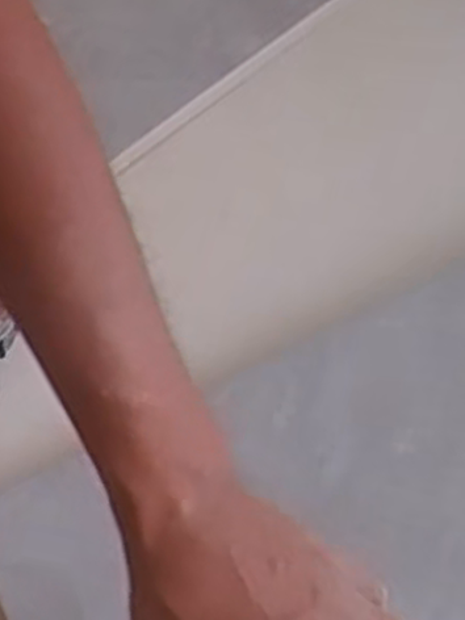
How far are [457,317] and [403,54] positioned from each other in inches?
13.02

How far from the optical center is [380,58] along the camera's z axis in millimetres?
864

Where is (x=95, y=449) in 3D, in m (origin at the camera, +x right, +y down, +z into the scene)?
(-0.053, 0.053, 0.351)

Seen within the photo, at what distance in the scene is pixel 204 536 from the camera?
35.1 cm

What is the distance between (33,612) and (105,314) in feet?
0.811

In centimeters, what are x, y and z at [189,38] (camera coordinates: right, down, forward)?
(-4.0, -24.9, 84.1)

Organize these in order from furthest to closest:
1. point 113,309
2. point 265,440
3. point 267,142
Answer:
point 267,142 → point 265,440 → point 113,309

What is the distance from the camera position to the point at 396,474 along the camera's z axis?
21.61 inches

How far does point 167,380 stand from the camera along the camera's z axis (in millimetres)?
355

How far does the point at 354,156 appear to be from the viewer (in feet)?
2.732

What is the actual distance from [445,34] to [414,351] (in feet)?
1.326

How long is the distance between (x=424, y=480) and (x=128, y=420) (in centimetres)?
26.0

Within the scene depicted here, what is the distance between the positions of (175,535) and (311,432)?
23.1cm

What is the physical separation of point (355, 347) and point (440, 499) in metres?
0.126

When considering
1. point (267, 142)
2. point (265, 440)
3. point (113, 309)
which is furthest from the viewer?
point (267, 142)

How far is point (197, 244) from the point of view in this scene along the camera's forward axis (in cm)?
80.2

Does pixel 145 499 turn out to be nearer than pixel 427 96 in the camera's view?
Yes

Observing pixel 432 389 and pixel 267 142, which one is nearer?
pixel 432 389

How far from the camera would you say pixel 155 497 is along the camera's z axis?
0.343m

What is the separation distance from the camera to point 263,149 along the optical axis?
819mm

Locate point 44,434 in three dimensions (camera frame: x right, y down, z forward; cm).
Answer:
(-12.4, 8.1, 59.8)

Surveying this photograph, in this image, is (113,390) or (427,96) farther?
(427,96)

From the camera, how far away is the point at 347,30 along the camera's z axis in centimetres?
86.3
